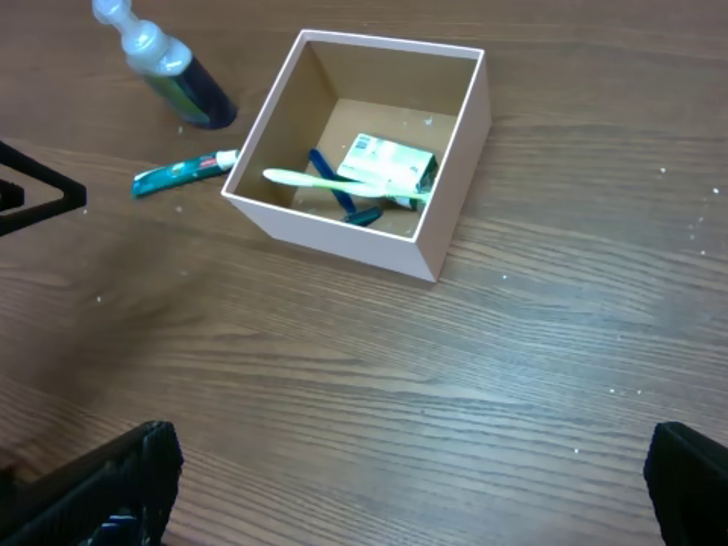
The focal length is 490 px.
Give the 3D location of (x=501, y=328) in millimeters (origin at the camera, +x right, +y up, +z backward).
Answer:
(123, -50, -432)

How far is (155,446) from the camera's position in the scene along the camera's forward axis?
0.093m

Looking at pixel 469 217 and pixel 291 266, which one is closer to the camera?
pixel 469 217

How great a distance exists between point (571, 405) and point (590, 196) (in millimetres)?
195

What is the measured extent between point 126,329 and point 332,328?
9.32 inches

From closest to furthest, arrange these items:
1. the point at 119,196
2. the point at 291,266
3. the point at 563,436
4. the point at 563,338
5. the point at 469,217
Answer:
the point at 563,436
the point at 563,338
the point at 469,217
the point at 291,266
the point at 119,196

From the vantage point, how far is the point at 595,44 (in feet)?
1.642

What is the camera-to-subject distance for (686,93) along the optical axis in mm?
452

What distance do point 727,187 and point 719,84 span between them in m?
0.114

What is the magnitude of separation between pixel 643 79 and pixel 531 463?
38.8 centimetres

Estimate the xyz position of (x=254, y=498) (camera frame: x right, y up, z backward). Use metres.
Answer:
(-0.097, -0.202, -0.449)

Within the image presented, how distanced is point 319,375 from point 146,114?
430 mm

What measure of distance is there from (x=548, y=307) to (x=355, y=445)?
0.689 feet

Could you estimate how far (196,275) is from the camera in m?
0.549

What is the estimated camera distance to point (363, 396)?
44.9cm

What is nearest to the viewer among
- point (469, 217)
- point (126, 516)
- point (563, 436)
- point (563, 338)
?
point (126, 516)

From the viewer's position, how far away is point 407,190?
472mm

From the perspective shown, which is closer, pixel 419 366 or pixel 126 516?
pixel 126 516

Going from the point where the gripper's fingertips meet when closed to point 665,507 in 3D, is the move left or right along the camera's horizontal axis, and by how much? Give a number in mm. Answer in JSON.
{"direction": "right", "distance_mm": 46}

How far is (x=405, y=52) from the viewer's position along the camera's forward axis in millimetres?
451

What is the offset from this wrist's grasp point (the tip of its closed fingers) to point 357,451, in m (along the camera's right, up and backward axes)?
(-0.013, -0.123, -0.340)

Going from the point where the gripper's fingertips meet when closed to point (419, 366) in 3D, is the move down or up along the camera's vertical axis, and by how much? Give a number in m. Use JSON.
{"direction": "down", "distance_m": 0.050}

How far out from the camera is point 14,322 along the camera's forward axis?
1.975 ft

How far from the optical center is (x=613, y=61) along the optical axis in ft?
1.598

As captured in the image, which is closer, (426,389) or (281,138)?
(426,389)

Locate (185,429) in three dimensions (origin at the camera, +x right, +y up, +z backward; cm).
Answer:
(-17.1, -15.2, -49.1)

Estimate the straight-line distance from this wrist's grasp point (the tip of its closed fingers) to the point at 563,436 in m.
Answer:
0.346
